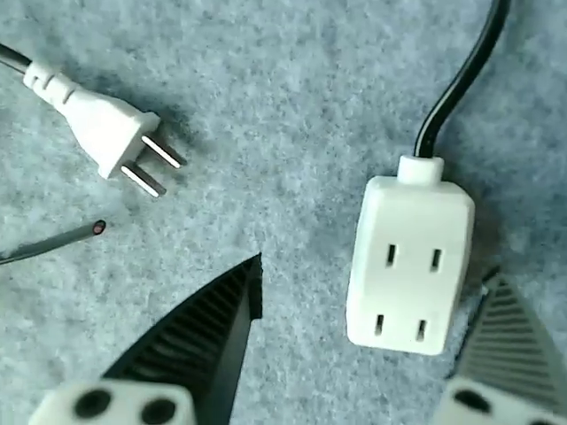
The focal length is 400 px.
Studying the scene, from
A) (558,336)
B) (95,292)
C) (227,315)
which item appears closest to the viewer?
(227,315)

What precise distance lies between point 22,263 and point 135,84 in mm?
84

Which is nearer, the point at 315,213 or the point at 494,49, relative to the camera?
the point at 494,49

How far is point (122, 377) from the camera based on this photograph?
0.080 metres

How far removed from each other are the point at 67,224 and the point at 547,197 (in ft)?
0.505

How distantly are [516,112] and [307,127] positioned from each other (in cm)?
5.6

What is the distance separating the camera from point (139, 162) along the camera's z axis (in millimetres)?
131

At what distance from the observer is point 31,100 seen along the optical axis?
0.129 m

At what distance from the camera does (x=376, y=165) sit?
0.388 ft

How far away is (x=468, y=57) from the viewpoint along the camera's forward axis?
103 mm

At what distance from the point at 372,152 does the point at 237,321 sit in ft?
0.201

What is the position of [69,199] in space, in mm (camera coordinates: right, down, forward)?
(-74, -5, 139)

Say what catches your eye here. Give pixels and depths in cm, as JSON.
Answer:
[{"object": "outlet block", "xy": [407, 257], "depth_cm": 10.7}]

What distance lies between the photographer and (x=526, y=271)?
0.398 ft

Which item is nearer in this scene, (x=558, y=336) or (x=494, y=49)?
(x=494, y=49)

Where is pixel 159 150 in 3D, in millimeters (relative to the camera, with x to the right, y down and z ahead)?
(-38, -19, 121)

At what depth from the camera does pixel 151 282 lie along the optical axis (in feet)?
0.475

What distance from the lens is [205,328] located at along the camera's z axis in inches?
3.84
